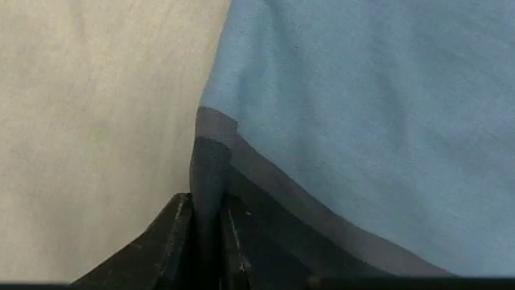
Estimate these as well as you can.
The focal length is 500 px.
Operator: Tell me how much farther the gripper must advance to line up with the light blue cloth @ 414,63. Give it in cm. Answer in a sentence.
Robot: The along-axis distance from the fingertips to the light blue cloth @ 414,63 works out to 3.7cm.
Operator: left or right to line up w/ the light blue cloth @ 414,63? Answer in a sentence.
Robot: To center on the light blue cloth @ 414,63, the arm must translate right.
